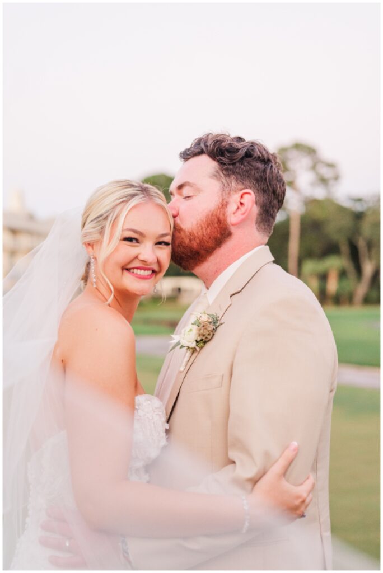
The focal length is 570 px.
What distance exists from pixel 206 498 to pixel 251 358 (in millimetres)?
566

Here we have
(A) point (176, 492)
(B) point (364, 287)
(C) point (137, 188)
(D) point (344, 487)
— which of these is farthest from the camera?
(B) point (364, 287)

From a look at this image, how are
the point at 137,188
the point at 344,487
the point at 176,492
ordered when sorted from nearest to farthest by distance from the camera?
the point at 176,492 < the point at 137,188 < the point at 344,487

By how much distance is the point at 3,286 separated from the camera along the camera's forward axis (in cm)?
308

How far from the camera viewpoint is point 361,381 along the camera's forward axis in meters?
14.2

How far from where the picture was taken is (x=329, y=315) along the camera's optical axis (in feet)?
106

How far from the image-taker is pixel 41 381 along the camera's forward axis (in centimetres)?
260

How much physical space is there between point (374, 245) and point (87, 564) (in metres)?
42.5

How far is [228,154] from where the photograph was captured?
9.61ft

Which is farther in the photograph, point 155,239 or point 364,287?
point 364,287

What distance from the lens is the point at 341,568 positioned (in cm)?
363

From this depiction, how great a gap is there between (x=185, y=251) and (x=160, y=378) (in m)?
0.69

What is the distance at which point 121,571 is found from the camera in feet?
7.93

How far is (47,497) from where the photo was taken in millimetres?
2562

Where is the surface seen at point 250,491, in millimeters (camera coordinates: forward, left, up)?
(2211, -226, -790)

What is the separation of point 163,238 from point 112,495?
1.20 m

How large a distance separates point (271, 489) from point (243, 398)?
0.36m

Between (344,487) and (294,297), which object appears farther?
(344,487)

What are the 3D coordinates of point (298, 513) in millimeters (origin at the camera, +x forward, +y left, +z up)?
(2279, -426, -903)

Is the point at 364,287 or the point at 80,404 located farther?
the point at 364,287

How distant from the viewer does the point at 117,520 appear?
7.38 ft

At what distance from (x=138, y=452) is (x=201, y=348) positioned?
0.53m

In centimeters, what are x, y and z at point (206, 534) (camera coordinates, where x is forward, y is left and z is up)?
(223, -6, -97)
